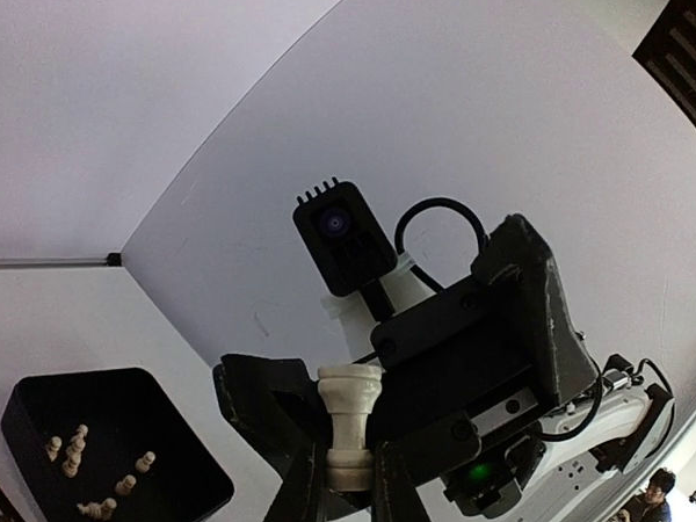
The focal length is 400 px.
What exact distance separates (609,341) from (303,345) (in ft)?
1.731

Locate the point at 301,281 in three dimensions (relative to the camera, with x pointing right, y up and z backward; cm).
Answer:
(-7.6, -3.3, -63.8)

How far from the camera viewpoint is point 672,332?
550mm

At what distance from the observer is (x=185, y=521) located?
32.8cm

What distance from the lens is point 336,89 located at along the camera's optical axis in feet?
2.070

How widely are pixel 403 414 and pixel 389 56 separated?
0.627 m

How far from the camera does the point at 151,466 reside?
0.359 meters

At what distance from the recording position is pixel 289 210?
0.641m

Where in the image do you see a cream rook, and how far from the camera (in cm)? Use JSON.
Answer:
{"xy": [349, 411], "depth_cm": 9.2}

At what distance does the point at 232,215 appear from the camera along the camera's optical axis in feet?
2.145

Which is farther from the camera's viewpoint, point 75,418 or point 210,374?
point 210,374

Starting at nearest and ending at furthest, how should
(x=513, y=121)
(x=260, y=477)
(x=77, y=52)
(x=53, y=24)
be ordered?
1. (x=53, y=24)
2. (x=77, y=52)
3. (x=260, y=477)
4. (x=513, y=121)

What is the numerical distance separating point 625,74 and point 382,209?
1.771 ft

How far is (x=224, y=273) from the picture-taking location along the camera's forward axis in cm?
65.5

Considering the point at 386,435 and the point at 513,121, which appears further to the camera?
the point at 513,121

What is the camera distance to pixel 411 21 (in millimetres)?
613

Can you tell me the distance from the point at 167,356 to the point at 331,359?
262mm

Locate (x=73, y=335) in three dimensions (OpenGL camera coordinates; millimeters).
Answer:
(-354, -97, -421)
